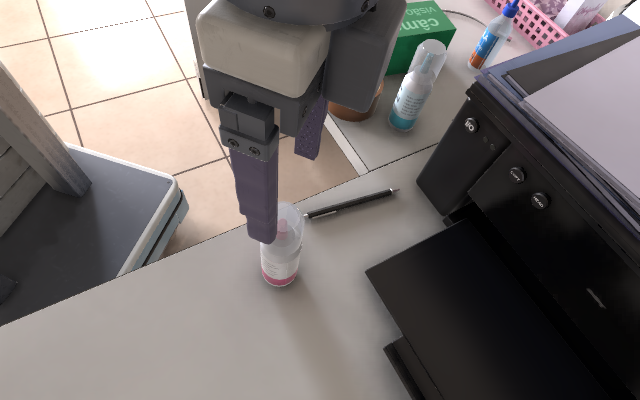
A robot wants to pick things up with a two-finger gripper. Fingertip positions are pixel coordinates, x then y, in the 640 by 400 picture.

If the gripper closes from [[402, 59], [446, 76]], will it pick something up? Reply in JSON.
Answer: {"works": true}

